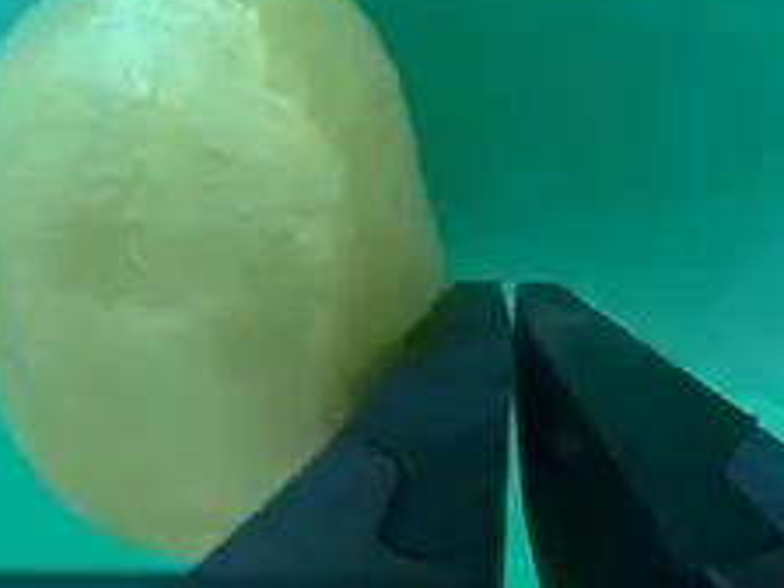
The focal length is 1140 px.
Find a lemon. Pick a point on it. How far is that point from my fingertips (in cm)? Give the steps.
Where the fingertips would meet: pixel (533, 349), depth ≈ 10.9 cm
Lemon: pixel (197, 229), depth ≈ 10.3 cm
Forward = object depth - fingertip depth = 10.3 - 10.9 = -0.6 cm
Right of the fingertips ≈ -3.1 cm
Down from the fingertips ≈ -1.2 cm
Straight-line distance = √(forward² + right² + down²) = √((-0.6)² + (-3.1)² + (-1.2)²) = 3.4 cm
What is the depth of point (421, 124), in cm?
13.9
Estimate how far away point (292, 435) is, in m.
0.105
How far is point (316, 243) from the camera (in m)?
0.103
